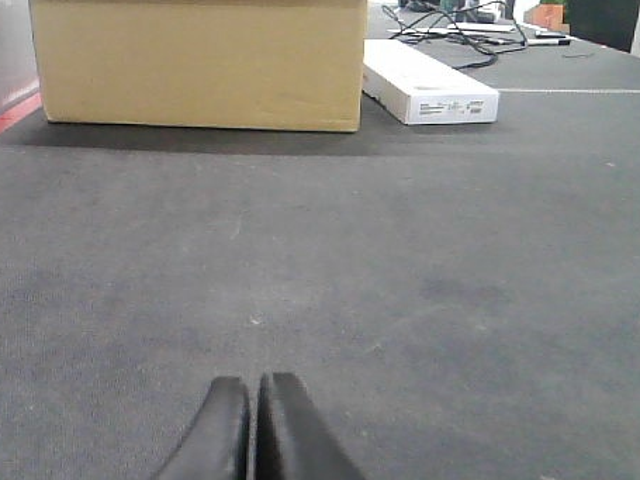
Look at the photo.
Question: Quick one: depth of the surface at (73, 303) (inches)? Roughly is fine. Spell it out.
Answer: Twenty inches

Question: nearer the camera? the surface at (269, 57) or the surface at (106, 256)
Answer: The surface at (106, 256)

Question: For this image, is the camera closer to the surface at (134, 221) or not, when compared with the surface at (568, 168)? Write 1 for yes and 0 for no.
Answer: 1

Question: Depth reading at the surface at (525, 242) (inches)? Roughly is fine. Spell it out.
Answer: Twenty-six inches

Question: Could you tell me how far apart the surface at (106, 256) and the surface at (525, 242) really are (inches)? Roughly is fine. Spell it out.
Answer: Fifteen inches

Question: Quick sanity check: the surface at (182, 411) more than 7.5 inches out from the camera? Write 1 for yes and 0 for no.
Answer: 1

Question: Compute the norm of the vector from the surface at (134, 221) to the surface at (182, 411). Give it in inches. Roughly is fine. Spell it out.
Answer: Twelve inches

